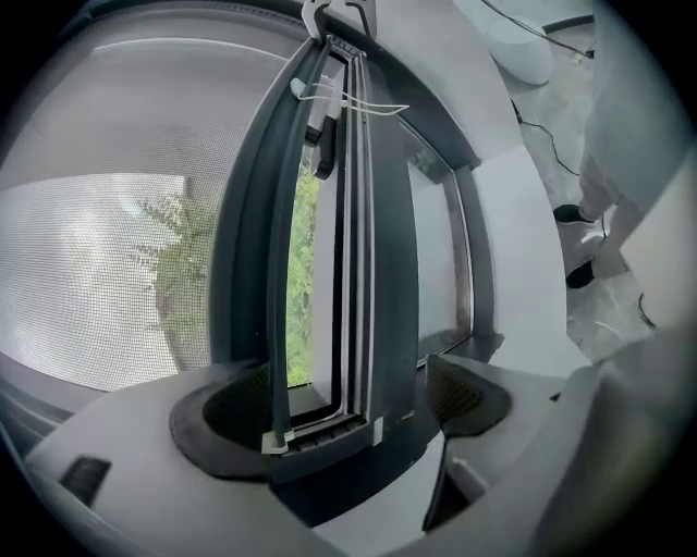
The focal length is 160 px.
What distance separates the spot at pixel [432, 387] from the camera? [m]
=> 0.069 metres
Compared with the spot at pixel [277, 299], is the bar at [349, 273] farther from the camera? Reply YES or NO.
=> YES
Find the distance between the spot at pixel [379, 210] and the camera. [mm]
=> 141 millimetres
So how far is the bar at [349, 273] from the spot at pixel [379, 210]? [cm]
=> 6.3 centimetres
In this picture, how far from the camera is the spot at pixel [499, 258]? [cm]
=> 51.5 centimetres
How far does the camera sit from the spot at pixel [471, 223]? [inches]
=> 22.8 inches
